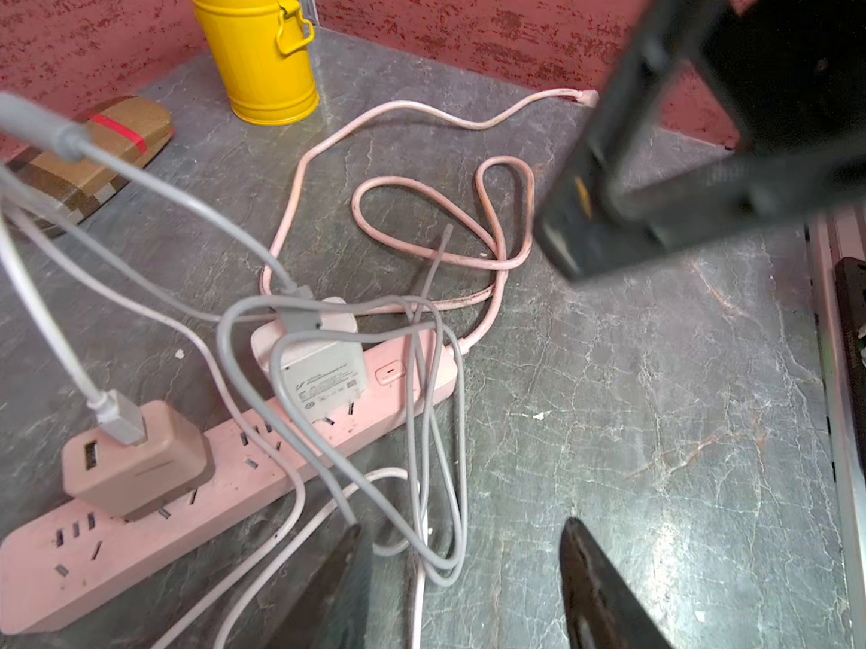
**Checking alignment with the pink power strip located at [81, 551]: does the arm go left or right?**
Compared with the jaws, the pink power strip located at [81, 551] is off to the left.

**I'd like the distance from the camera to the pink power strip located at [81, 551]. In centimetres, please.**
As far as I can tell, the pink power strip located at [81, 551] is 18.7 centimeters from the camera.

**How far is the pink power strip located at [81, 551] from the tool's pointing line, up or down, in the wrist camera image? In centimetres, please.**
In the gripper frame, the pink power strip located at [81, 551]'s up/down displacement from the approach line is 9.0 centimeters down.

